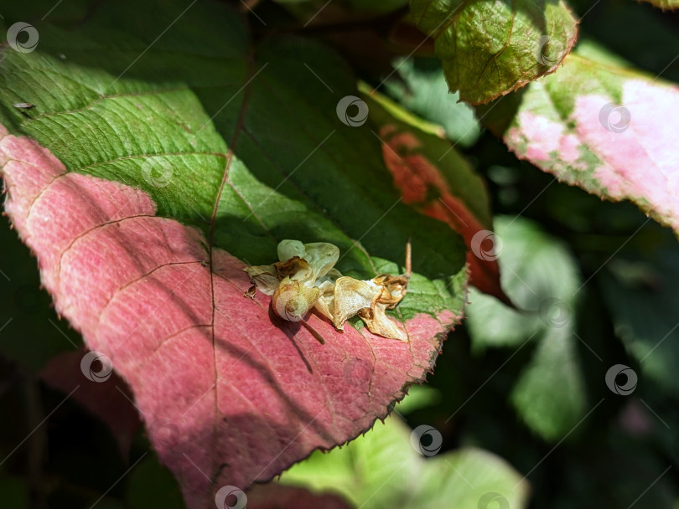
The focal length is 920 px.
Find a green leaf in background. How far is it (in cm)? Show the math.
Position in the image: (537, 325)
Edge pixels: (517, 219), (554, 439)
Apparent size = sqrt((554 - 517)**2 + (439 - 219)**2) = 223 px
Real size ~ 7.1 cm
Depth = focal length * real size / apparent size = 920 * 7.1 / 223 = 29.3 cm
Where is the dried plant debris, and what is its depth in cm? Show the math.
Position in the image: (329, 288)
Edge pixels: (246, 268), (396, 305)
Apparent size = sqrt((396 - 246)**2 + (305 - 268)**2) = 154 px
Real size ~ 2.9 cm
Depth = focal length * real size / apparent size = 920 * 2.9 / 154 = 17.3 cm
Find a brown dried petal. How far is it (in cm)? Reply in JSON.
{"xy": [352, 298], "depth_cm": 17.6}
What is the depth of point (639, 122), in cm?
20.5
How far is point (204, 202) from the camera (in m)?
0.18
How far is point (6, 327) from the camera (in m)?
0.23
